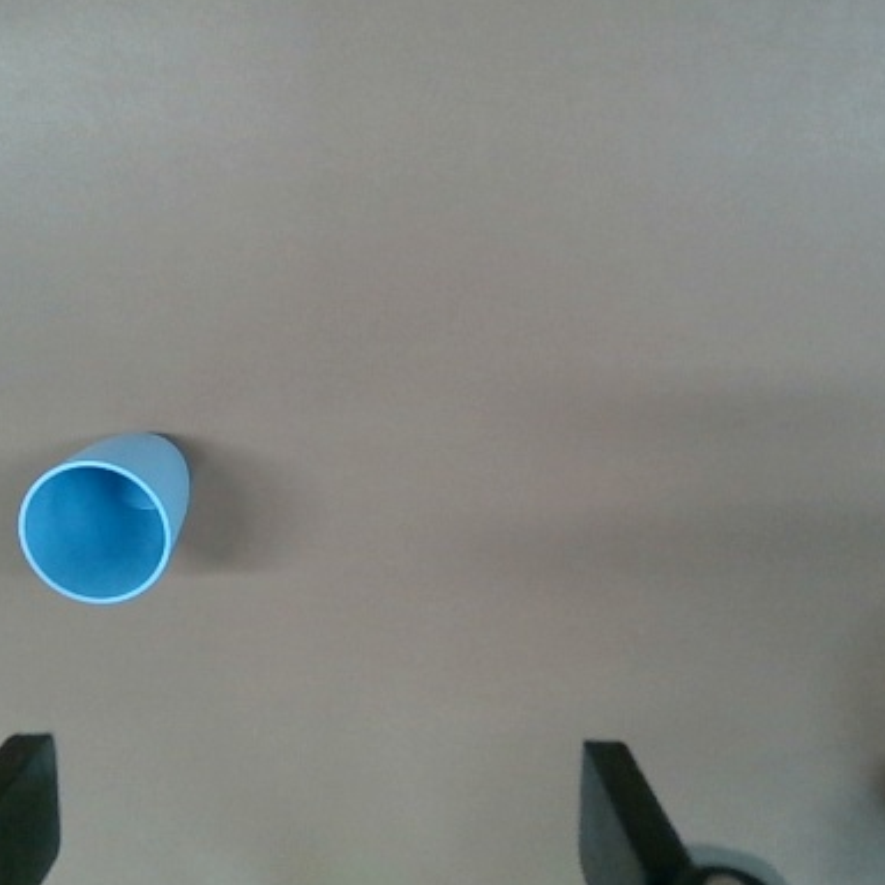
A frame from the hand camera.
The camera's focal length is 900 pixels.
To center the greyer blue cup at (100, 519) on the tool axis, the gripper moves 0.157 m to the left and 0.033 m down.
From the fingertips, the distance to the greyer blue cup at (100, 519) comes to 0.404 m.
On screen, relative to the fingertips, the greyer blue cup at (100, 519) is higher.
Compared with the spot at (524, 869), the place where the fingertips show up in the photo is higher.
